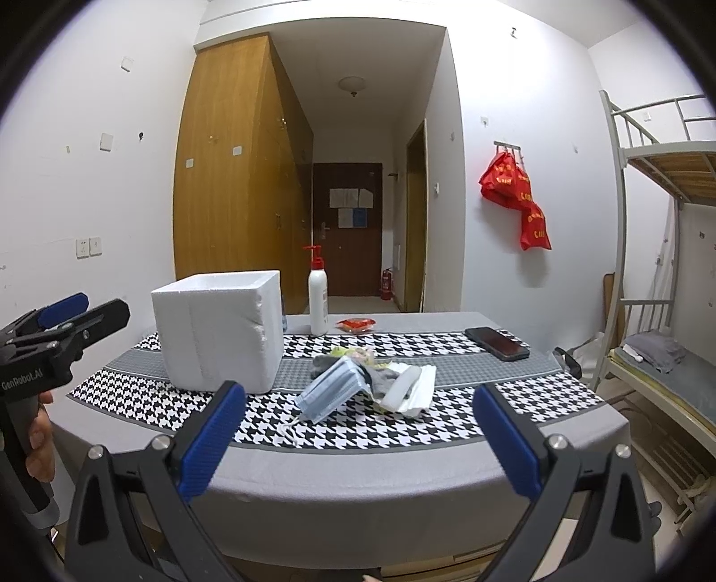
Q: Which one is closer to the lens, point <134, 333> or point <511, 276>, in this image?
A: point <134, 333>
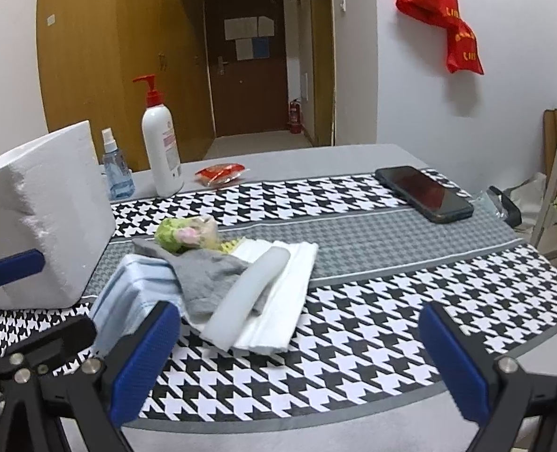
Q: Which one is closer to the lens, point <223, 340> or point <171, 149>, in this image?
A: point <223, 340>
